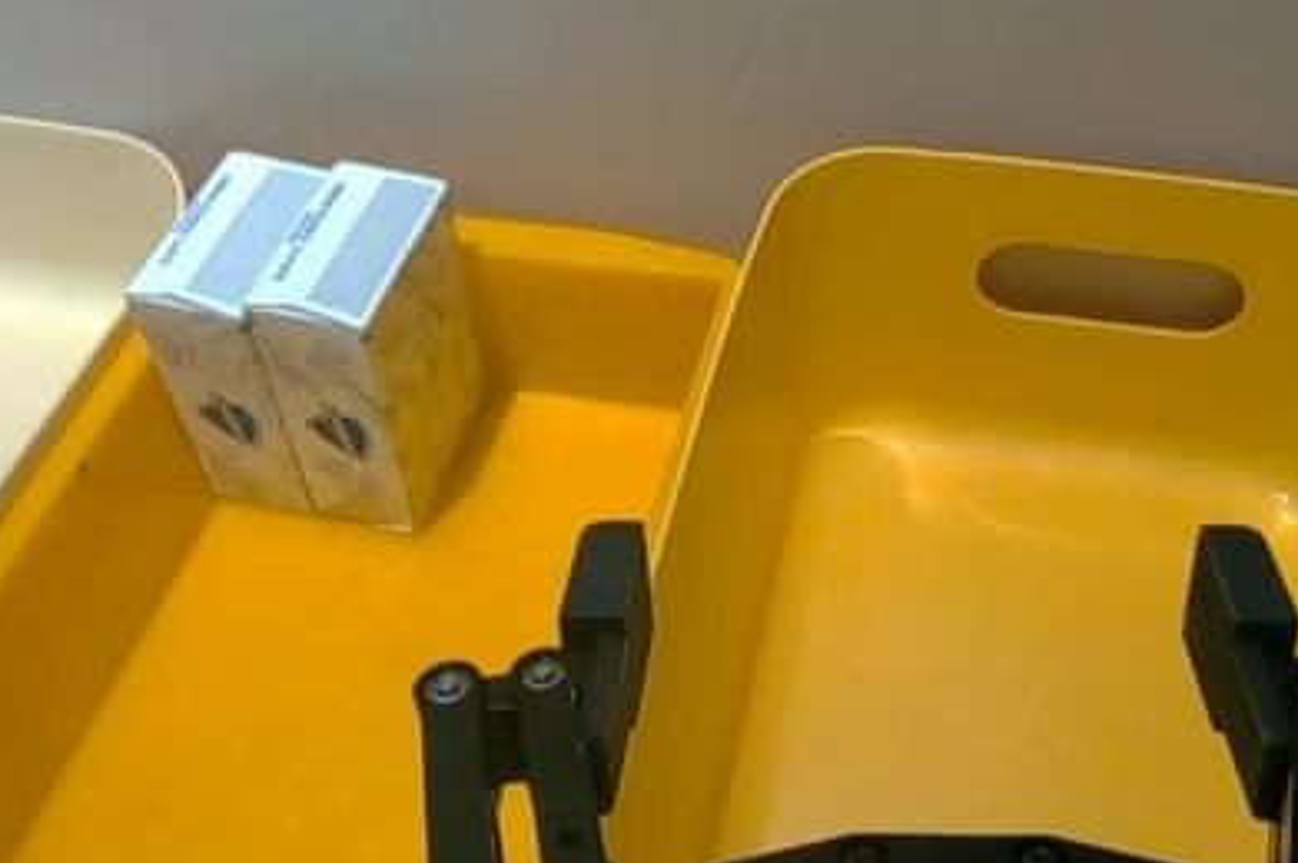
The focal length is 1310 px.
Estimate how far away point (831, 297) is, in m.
0.402
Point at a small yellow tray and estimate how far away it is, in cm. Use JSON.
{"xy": [101, 858], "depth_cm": 34.5}
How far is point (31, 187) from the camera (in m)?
0.450
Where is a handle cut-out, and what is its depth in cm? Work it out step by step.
Position in the image: (1047, 280)
Endpoints: (977, 273), (1241, 302)
Apparent span = √((1241 − 977)² + (302 − 273)²) = 266 px
Actual span ≈ 8.1 cm
Depth = focal length × actual span / apparent span = 1310 × 8.1 / 266 = 39.9 cm
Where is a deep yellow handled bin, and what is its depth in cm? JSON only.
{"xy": [994, 376], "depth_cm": 42.7}
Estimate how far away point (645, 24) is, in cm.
36.6
